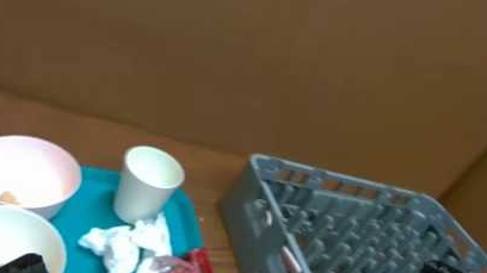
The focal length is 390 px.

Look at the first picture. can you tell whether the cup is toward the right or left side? left
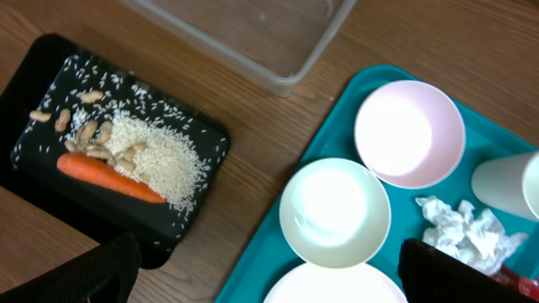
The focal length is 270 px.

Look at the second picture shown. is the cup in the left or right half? right
